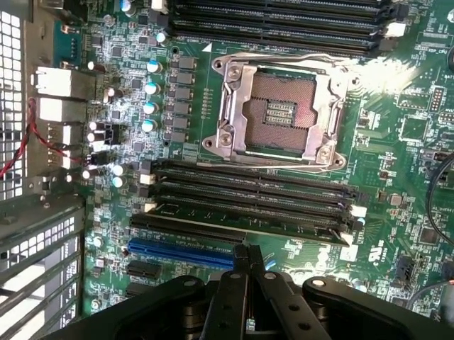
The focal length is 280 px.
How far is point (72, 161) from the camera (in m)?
0.207
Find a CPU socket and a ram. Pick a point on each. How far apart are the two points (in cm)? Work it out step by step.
CPU socket: at (278, 113), depth ≈ 19.5 cm
Ram: at (245, 213), depth ≈ 20.7 cm
Gap in the image plane ≈ 7.5 cm
Depth gap = 20.7 - 19.5 = 1.2 cm
Total distance = √(gap in the image plane² + depth gap²) = √(7.5² + 1.2²) = 7.6 cm
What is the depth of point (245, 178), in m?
0.202
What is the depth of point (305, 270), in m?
0.214
